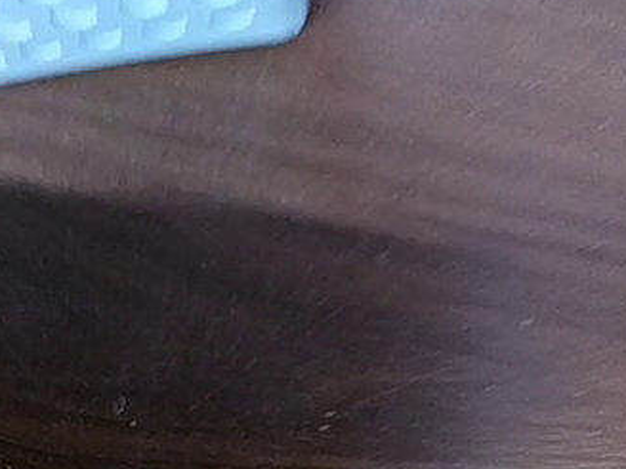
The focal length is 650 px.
* **camera range to the surface at (571, 302) (inches):** 5.9
* **Euclidean distance the surface at (361, 103) to the surface at (571, 302) (inches):** 2.8
* **depth to the surface at (361, 103) (inches):** 6.1
* **the surface at (201, 294)–the surface at (413, 334) distance (inches):** 2.0
* **Euclidean distance the surface at (491, 376) to the surface at (384, 399) (inches):** 1.0
* **depth of the surface at (203, 437) (inches):** 6.0
* **distance from camera to the surface at (413, 334) (inches):** 5.9
